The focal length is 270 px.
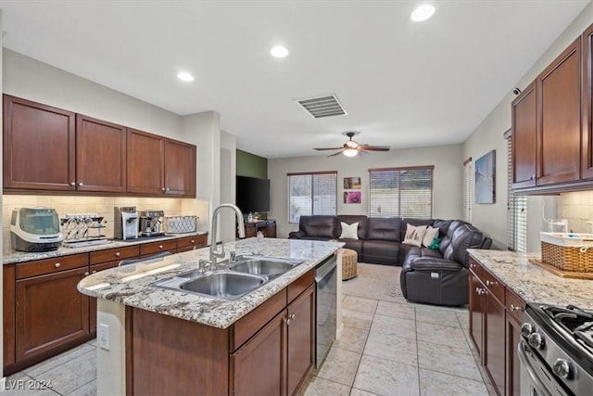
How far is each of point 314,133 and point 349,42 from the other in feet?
9.30

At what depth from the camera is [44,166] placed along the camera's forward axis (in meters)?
2.37

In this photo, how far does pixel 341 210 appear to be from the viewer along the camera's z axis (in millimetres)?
7125

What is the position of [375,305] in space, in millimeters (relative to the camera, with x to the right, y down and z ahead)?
(1004, 1362, 3375)

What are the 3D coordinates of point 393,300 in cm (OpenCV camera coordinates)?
(129, 137, 354)

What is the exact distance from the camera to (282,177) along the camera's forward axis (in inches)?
304

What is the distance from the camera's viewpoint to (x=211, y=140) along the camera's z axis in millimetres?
3916

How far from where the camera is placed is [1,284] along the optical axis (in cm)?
188

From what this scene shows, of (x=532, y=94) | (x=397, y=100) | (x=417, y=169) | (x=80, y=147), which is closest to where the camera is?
(x=532, y=94)

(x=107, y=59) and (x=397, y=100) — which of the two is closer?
(x=107, y=59)

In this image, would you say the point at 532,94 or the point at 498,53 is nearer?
the point at 532,94

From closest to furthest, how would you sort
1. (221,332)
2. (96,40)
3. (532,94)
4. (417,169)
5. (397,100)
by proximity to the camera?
(221,332) < (532,94) < (96,40) < (397,100) < (417,169)

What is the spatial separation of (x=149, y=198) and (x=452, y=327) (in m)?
4.00

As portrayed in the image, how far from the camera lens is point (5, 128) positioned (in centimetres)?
212

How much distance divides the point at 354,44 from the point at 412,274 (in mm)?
2748

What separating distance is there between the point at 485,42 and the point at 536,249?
1.90 meters

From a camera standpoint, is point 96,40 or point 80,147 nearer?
point 96,40

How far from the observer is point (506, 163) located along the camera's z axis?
321 cm

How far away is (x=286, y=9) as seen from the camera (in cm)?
182

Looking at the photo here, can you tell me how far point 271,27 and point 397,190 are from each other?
538 centimetres

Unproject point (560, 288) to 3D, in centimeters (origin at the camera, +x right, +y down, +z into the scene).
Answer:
(134, 46, 135)

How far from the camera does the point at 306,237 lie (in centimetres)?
664

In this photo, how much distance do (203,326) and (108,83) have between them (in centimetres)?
314
